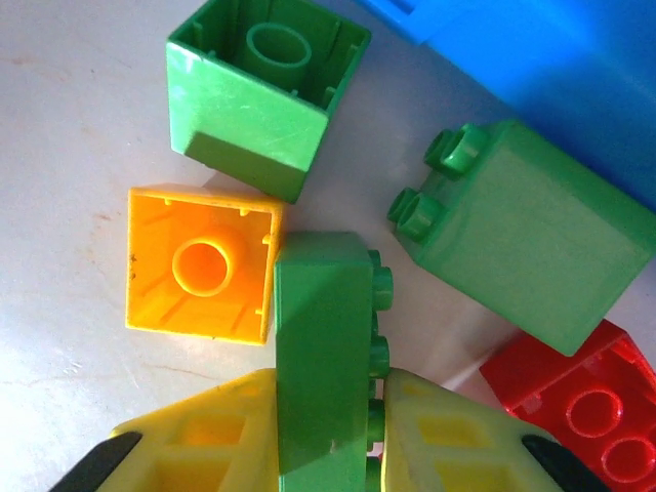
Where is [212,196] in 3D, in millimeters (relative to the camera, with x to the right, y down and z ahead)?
(-24, -11, 87)

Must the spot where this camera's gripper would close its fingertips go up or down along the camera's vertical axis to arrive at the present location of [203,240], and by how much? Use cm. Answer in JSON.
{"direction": "up", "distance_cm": 3.5}

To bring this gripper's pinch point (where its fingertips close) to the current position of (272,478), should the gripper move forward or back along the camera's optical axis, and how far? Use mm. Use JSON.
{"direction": "back", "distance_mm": 25}

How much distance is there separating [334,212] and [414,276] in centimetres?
2.8

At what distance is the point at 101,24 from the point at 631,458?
6.59 inches

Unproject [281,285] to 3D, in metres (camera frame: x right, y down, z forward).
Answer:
(-0.008, 0.007, 0.076)

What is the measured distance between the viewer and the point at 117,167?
0.342ft

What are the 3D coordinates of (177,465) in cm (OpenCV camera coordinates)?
(-2.2, 3.2, 5.9)

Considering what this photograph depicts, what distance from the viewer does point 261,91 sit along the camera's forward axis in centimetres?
7.1

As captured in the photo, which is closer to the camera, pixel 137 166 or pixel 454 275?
pixel 454 275

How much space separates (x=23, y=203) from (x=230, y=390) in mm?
79

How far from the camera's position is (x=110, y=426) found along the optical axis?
121 mm

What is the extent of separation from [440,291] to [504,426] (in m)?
0.048

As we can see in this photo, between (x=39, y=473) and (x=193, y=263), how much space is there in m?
0.095

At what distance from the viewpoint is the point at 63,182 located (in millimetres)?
105

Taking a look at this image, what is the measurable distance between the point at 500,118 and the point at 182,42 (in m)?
0.075

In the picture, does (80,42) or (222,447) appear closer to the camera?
(222,447)

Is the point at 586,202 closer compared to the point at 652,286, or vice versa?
the point at 586,202

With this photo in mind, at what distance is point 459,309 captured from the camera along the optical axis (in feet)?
0.367

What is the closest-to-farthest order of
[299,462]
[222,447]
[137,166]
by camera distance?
[222,447] → [299,462] → [137,166]

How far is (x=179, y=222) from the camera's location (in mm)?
93

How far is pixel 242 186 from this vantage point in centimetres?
10.5

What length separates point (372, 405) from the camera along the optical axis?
0.278 ft

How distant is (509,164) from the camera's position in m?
0.073

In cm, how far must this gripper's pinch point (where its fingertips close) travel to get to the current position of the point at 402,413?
2.7

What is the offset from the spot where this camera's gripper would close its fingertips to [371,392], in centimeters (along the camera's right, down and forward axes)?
(0.9, -0.2, -0.6)

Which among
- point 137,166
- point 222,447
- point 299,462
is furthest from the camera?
point 137,166
